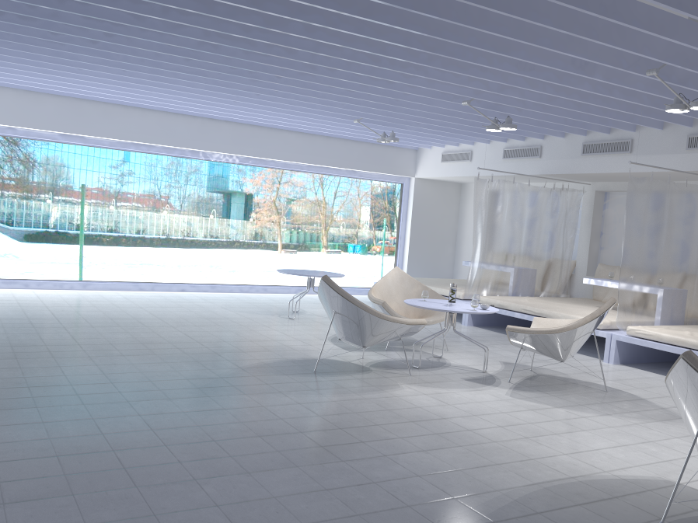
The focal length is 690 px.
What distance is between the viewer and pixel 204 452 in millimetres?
3367

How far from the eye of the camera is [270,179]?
1209 cm

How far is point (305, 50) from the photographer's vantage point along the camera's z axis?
5.30 metres

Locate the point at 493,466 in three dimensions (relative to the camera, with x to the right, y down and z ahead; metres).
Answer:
(0.74, 1.05, 3.48)

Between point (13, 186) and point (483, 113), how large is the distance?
686cm

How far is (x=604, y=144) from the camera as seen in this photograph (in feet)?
26.7

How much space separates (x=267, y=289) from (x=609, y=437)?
22.8 ft

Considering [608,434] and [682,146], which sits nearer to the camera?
[608,434]

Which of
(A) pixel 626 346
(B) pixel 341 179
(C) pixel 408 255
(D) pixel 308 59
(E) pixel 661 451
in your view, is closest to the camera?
(E) pixel 661 451

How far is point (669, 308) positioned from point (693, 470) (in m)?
3.80

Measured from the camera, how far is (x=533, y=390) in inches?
208

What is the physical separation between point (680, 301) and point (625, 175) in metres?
1.77

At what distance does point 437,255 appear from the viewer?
11.8m

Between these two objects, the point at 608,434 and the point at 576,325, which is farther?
the point at 576,325

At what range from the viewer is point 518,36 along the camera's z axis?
453 centimetres

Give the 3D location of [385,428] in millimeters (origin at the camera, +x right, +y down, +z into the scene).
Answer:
(211, 974, 3995)

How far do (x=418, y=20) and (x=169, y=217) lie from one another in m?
7.58

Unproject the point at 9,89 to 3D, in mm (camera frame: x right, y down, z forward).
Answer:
(-4080, -2064, 8398)

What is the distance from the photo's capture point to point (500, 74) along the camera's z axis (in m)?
5.83

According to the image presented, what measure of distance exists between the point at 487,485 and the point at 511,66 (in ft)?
11.3

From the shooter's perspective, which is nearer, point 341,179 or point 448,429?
point 448,429

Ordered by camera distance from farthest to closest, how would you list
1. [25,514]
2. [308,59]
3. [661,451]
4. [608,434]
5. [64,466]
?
1. [308,59]
2. [608,434]
3. [661,451]
4. [64,466]
5. [25,514]

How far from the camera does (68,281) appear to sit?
907 cm
